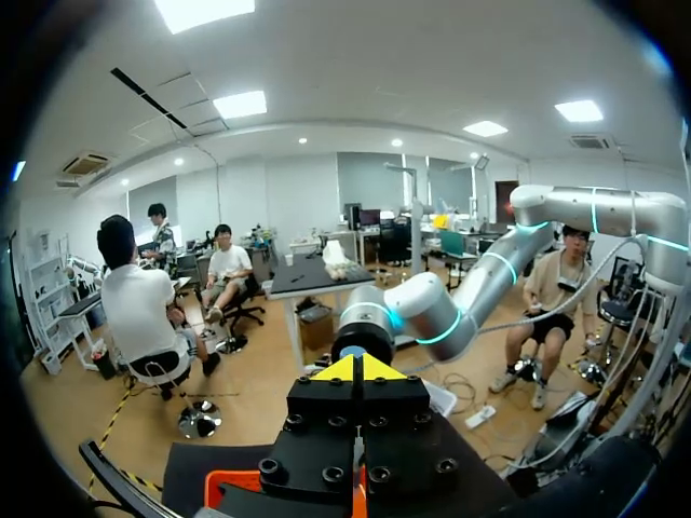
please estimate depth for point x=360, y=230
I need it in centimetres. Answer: 482.2
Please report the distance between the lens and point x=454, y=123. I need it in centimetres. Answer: 299.7
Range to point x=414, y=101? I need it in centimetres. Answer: 235.2
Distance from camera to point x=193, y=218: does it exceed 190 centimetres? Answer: Yes.
